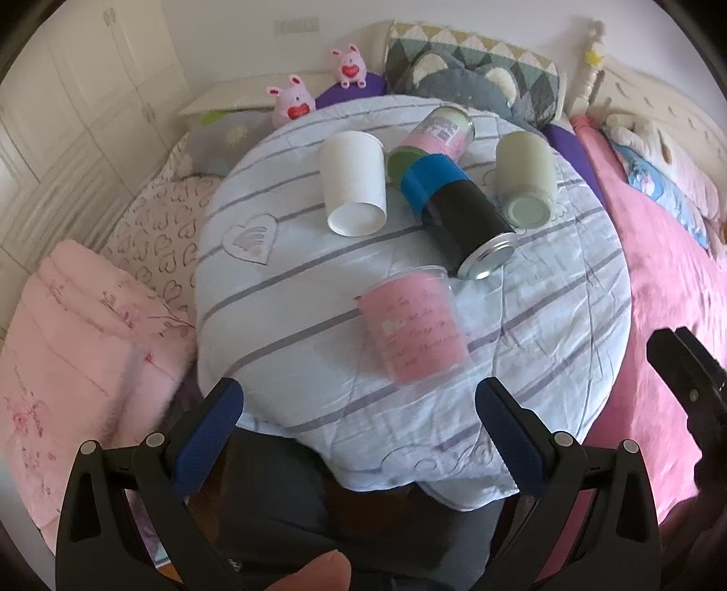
What does the pink cup measure across?
(a) 4.0 cm
(b) 8.7 cm
(c) 2.7 cm
(d) 5.9 cm
(d) 5.9 cm
